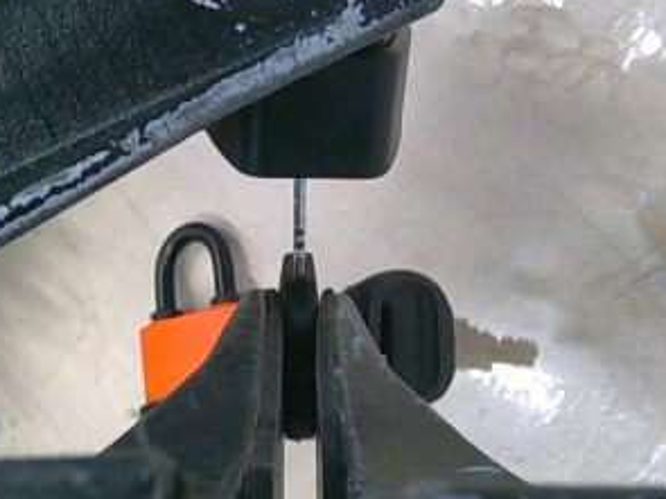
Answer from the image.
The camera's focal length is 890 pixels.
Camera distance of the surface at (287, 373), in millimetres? 128
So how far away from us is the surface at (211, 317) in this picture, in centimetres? 27.4
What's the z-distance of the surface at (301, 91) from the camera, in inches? 4.2
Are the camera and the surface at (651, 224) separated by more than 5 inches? yes
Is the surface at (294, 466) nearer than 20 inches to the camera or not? yes
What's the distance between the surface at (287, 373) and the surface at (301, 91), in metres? 0.043
